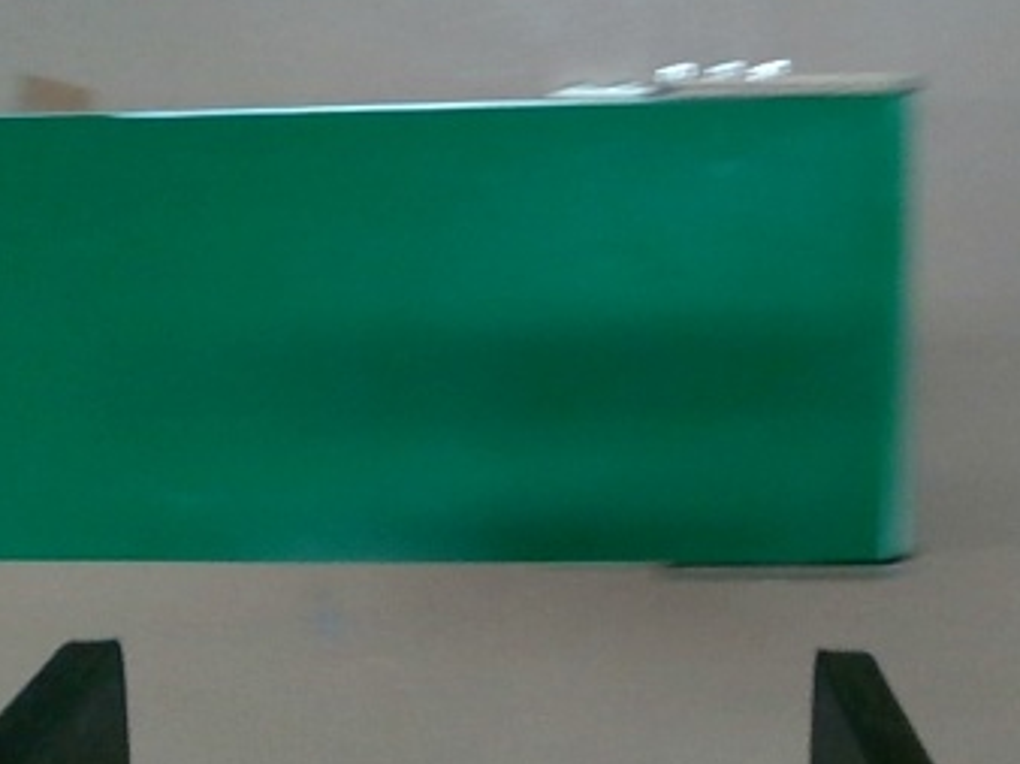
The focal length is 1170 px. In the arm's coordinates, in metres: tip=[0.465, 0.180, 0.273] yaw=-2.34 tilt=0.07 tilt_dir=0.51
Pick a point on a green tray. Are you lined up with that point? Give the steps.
Green tray: pixel (553, 327)
Going straight down, the gripper lands at: (564, 380)
Offset right in the image ≈ -0.003 m
Offset up in the image ≈ 0.017 m
Image right, in the arm's axes = (cos(yaw), sin(yaw)) = (cos(-2.34), sin(-2.34)) = (-0.696, -0.718)
Image up, in the arm's axes = (-sin(yaw), cos(yaw)) = (0.718, -0.696)
Move = offset right * image right + offset up * image up = -0.003 * (-0.696, -0.718) + 0.017 * (0.718, -0.696) = (0.014, -0.010) m
Target = tip + move = (0.465, 0.180) + (0.014, -0.010) = (0.479, 0.170) m
Distance to move = sqrt(0.014^2 + (-0.010)^2) = 0.017 m
Lined up (within 0.02 m)? 0.017 < 0.02, so yes
